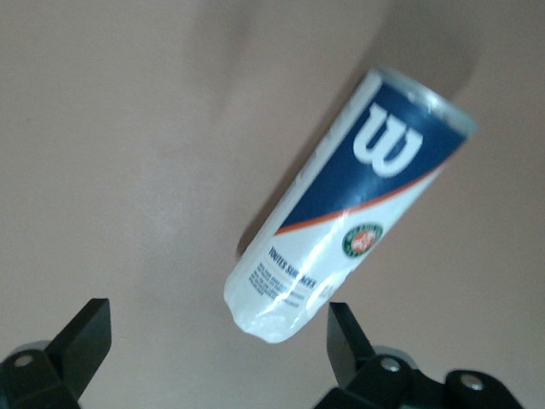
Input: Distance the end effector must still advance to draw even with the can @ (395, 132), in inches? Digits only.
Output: 2.2
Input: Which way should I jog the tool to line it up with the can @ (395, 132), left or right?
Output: right
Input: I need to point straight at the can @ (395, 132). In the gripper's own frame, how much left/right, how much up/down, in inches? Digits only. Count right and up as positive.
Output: [3.9, 3.4]
